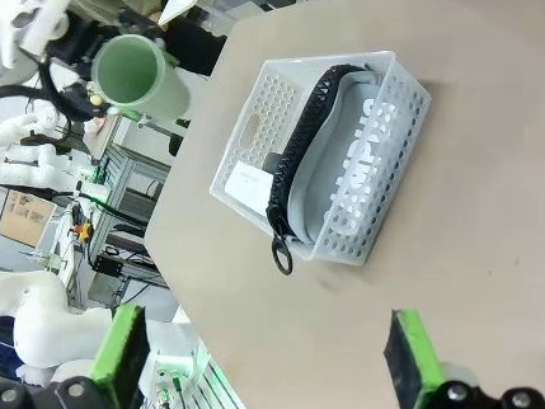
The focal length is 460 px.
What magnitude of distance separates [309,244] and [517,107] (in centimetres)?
23.3

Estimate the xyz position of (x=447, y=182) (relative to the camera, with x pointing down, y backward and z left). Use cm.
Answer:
(-1.9, -40.5, -16.3)

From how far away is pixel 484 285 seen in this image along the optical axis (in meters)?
0.341

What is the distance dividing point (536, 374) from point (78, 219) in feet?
8.032

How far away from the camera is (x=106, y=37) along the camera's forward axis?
519 millimetres

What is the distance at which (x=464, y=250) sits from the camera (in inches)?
14.49

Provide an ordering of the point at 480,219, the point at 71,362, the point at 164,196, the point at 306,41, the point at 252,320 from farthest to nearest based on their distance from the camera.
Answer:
the point at 164,196 > the point at 71,362 > the point at 306,41 > the point at 252,320 > the point at 480,219

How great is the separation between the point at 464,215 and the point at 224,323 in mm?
395

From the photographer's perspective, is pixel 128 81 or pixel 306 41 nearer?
pixel 128 81

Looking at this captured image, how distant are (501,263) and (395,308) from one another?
0.113 m

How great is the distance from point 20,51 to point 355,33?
0.450 metres

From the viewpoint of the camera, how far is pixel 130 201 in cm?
231.8

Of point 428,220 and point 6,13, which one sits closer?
point 428,220

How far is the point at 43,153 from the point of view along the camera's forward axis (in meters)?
2.091

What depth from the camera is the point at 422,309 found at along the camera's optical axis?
0.386 m

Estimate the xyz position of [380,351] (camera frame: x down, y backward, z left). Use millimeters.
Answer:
(137, -408, -102)

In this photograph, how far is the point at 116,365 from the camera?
0.116m

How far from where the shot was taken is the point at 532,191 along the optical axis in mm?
327

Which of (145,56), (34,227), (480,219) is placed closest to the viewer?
(480,219)

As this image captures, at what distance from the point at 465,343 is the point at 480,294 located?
0.136 ft

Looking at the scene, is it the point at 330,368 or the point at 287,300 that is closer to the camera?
the point at 330,368

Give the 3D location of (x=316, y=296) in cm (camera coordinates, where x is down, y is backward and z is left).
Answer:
(10.4, -51.0, -5.1)

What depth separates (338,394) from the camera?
43.0cm
